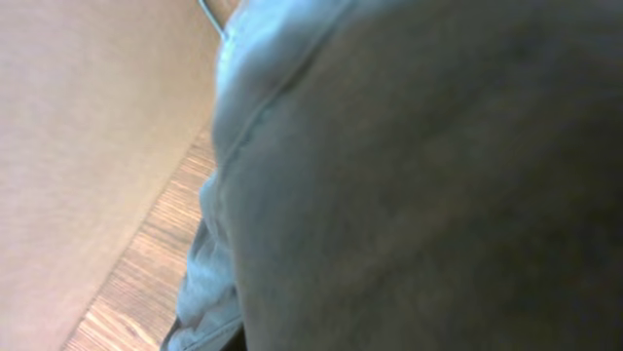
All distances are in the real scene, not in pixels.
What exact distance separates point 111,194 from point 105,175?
1.22 inches

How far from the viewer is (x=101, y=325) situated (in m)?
0.409

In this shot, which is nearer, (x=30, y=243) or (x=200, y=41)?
(x=30, y=243)

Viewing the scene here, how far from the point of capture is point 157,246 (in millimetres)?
441

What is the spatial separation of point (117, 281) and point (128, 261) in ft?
0.091

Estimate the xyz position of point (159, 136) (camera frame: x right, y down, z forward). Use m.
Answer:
(-0.214, -0.056, 0.439)

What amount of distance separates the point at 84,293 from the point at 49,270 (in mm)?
71

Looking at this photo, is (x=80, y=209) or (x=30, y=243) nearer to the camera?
(x=30, y=243)

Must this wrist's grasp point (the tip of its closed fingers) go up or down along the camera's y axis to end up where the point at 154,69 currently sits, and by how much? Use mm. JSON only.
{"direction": "up", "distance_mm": 166}

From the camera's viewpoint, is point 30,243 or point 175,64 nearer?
point 30,243

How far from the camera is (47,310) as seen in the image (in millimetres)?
389

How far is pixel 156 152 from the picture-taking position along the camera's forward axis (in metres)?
0.444

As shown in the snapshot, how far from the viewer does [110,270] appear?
1.446ft

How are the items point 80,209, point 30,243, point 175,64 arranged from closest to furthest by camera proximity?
point 30,243 < point 80,209 < point 175,64

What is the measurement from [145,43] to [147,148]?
0.447 ft

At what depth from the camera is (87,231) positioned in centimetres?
39.4

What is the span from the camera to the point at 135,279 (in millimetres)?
427

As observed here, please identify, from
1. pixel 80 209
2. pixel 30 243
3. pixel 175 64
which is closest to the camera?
pixel 30 243

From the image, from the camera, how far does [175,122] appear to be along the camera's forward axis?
45.4 centimetres

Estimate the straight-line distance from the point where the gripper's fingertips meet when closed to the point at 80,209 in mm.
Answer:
397

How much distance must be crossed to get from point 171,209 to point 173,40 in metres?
0.230

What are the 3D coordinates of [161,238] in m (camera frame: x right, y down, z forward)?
(-0.214, 0.088, 0.445)

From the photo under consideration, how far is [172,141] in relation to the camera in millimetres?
463

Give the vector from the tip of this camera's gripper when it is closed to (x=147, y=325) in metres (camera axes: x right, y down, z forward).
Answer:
(-0.211, 0.156, 0.305)

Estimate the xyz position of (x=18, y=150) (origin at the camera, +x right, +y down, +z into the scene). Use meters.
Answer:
(-0.281, -0.024, 0.299)

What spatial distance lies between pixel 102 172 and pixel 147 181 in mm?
67
